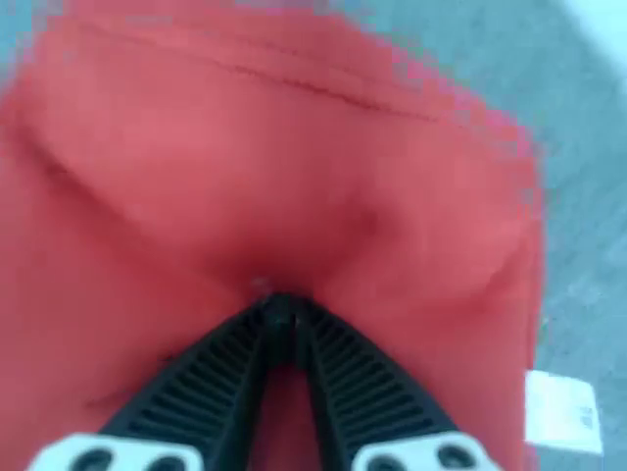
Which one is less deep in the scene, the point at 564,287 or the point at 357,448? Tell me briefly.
Looks like the point at 357,448.
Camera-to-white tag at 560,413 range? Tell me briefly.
Close to 213 mm.
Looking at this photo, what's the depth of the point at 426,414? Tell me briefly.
Somewhere near 86 mm.
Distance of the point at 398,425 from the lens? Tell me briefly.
About 83 mm.
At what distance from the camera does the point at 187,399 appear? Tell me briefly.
The camera is 89 mm from the point at 187,399.
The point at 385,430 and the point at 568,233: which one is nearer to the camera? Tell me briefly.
The point at 385,430 is nearer.
